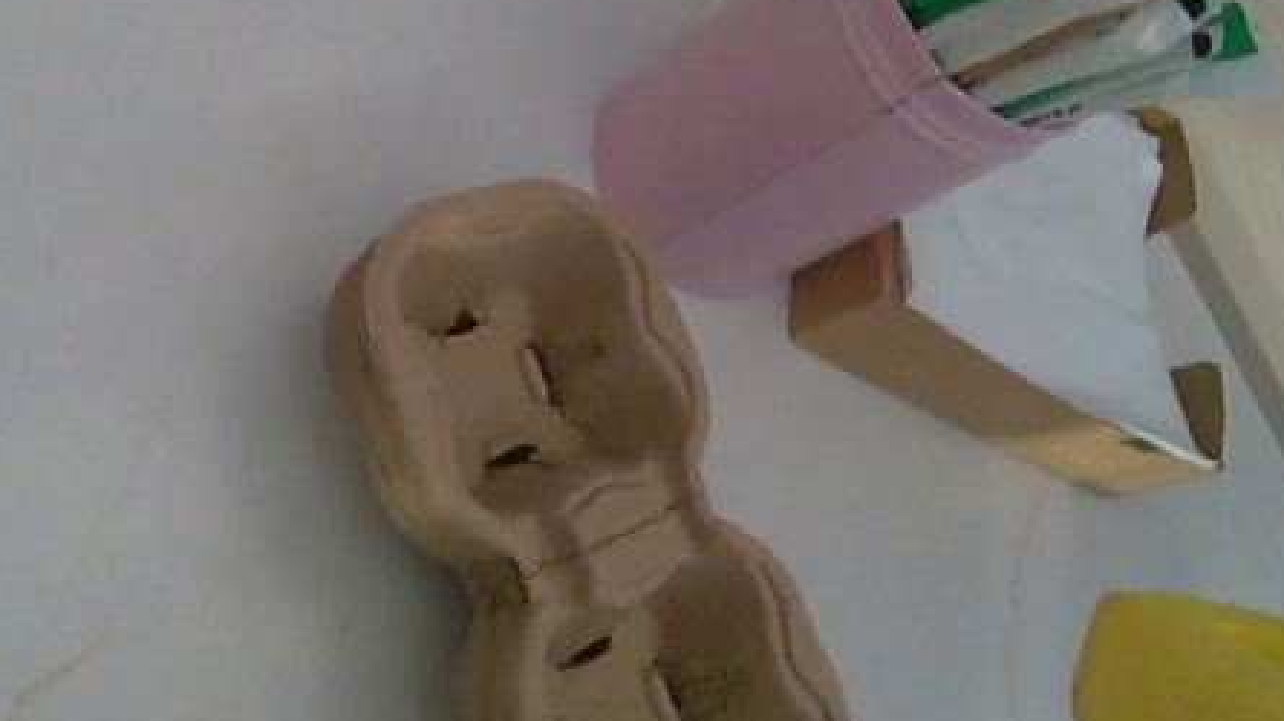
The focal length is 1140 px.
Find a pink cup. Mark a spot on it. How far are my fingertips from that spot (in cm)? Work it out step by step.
Where the fingertips would meet: pixel (516, 654), depth ~ 9.4 cm
Pink cup: pixel (800, 119), depth ~ 37.4 cm
Ahead = object depth - fingertip depth = 37.4 - 9.4 = 28.0 cm
Right of the fingertips ~ 9.8 cm
Down from the fingertips ~ -7.2 cm
Straight-line distance = sqrt(ahead**2 + right**2 + down**2) = sqrt(28.0**2 + 9.8**2 + (-7.2)**2) = 30.5 cm
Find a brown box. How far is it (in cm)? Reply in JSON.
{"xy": [852, 318], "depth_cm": 45.6}
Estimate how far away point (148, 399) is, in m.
0.341
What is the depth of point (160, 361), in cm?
34.6
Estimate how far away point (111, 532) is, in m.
0.322
